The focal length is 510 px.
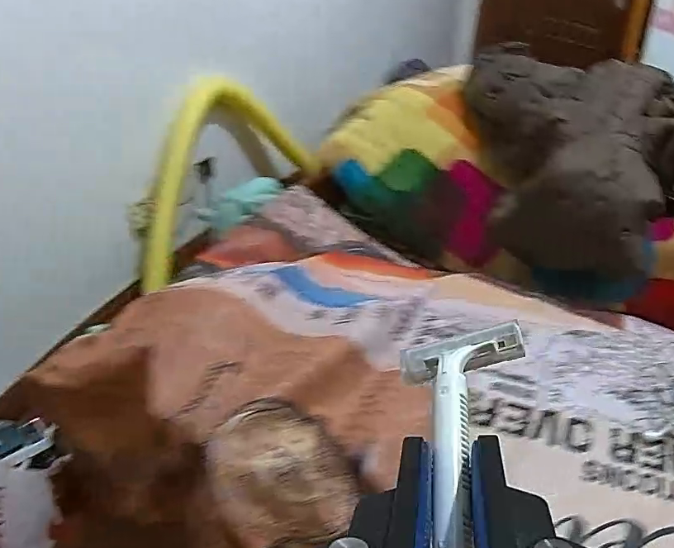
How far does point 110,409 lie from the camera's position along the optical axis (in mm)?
445

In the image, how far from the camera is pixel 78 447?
0.468m

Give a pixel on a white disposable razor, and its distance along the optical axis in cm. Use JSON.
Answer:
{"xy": [453, 387], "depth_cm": 13.3}

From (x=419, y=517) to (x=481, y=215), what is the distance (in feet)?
2.325

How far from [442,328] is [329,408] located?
16.6 cm

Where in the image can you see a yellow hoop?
(173, 180)

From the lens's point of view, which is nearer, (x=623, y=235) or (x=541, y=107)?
(x=623, y=235)

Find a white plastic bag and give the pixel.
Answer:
(3, 521)

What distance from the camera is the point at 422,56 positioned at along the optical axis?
2446 millimetres

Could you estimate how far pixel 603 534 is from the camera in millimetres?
322

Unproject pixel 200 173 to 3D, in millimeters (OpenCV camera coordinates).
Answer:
(-397, -287, 1395)

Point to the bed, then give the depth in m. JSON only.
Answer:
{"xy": [618, 454], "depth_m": 0.384}

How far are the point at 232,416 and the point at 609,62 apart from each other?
77.0 cm

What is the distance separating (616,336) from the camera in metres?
0.514

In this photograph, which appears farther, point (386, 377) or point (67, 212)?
point (67, 212)

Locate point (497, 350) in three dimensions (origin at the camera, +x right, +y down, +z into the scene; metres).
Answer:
(0.050, 0.024, 0.152)

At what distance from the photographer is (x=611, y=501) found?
13.67 inches

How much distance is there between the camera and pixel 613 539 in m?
0.317

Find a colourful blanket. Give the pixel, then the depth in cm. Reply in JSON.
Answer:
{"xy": [420, 189], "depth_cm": 80.3}

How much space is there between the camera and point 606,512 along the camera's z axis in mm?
339

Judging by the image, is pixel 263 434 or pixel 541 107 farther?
pixel 541 107

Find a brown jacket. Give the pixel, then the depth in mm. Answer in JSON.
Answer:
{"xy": [602, 173], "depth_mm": 527}

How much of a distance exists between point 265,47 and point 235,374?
4.168 feet
